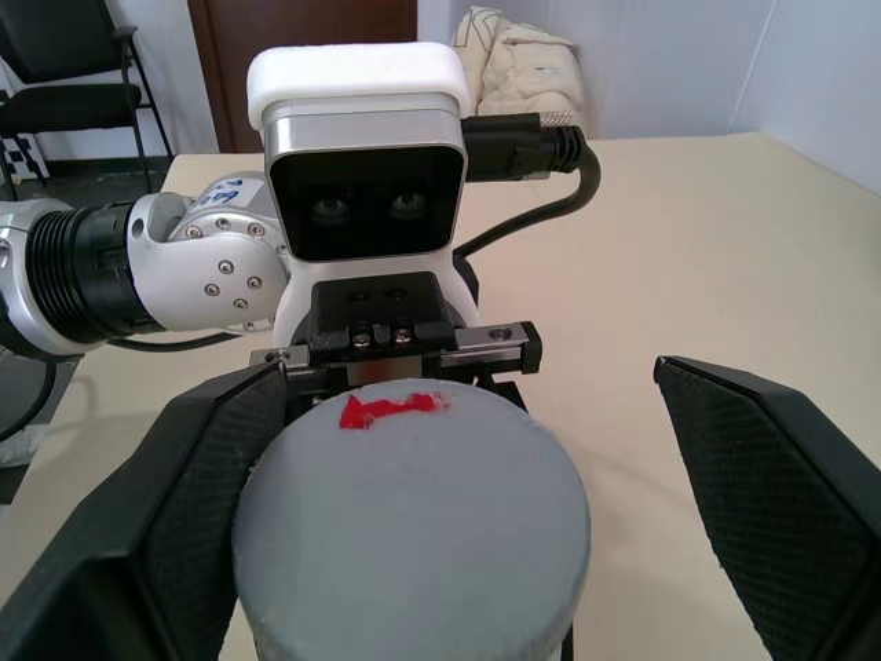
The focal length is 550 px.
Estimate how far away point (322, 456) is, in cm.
7.8
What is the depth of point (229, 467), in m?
0.077
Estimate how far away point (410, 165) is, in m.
0.115
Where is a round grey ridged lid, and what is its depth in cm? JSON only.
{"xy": [423, 536], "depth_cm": 6.7}
